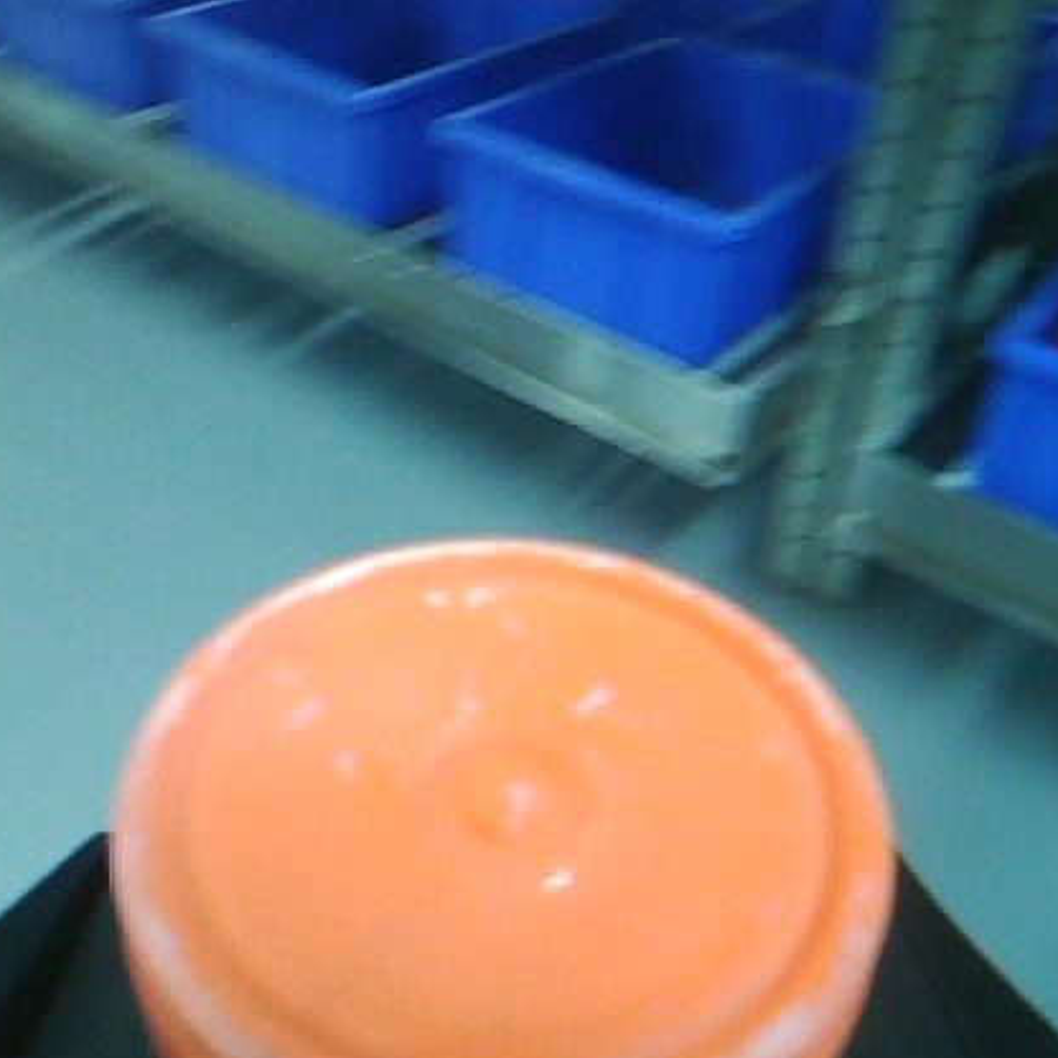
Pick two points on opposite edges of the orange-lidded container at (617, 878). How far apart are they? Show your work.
Physical size ≈ 5.4 cm
Endpoints: (113, 878), (893, 878)
Size in pixels = 893 − 113 = 780 px
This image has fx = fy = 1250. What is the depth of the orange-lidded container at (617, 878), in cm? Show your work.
Depth = focal length × physical size ÷ size in pixels = 1250 × 5.4 ÷ 780 = 8.7 cm
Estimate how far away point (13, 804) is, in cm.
130.1
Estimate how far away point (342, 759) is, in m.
0.092
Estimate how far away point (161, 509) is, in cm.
159.5
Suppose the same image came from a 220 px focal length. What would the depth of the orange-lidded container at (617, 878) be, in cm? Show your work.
Depth = focal length × physical size ÷ size in pixels = 220 × 5.4 ÷ 780 = 1.5 cm
